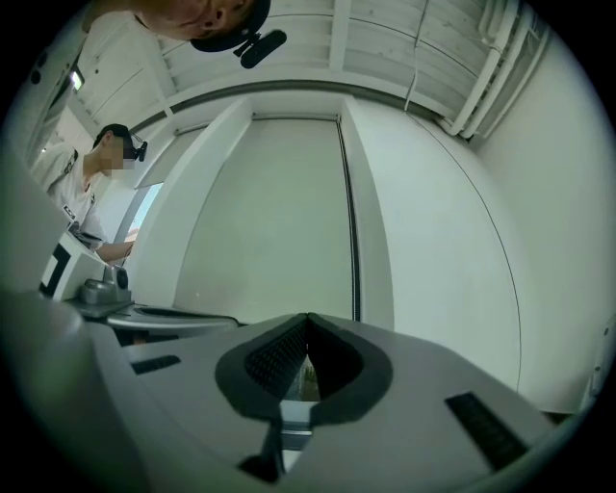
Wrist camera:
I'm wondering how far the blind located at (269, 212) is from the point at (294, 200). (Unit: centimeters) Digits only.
12.3
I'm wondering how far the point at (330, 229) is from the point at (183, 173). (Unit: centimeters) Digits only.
65.9
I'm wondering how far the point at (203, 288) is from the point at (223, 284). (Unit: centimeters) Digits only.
9.0
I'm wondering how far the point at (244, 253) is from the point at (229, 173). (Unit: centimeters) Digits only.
50.4
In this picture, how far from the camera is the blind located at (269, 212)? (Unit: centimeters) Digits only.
62.0
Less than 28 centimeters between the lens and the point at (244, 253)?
no
